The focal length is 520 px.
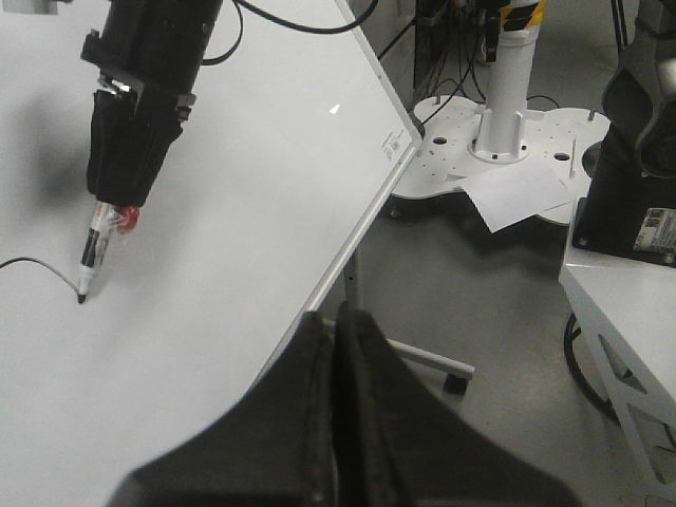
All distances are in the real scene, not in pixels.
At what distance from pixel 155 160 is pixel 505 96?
5.928 ft

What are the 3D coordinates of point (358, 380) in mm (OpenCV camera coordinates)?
(3, 25, 87)

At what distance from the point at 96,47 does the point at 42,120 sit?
10.4 cm

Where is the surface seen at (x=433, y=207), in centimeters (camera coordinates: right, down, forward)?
(37.6, -9.0, 205.5)

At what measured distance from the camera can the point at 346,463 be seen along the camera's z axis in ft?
0.29

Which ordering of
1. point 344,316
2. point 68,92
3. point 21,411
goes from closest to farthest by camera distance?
point 344,316
point 21,411
point 68,92

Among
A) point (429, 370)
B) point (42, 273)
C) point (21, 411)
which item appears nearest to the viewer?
point (21, 411)

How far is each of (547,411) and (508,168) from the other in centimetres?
99.6

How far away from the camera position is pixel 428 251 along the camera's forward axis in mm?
1855

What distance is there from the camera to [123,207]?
1.228 feet

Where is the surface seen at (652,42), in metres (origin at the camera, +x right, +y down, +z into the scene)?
(0.241, -0.144, 0.401)

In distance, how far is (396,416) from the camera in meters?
0.07

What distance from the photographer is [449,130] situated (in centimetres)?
231.5

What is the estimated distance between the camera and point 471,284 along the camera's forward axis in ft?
5.63

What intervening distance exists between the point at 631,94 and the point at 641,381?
0.25 m

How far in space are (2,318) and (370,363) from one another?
35.1 cm

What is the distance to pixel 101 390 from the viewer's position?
1.288ft

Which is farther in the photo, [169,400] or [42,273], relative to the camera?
[169,400]

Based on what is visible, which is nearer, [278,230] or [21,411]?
[21,411]

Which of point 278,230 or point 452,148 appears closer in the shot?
point 278,230

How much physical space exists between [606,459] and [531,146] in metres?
1.30

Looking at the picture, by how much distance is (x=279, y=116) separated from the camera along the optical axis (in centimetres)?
59.2

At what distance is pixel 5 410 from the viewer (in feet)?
1.13
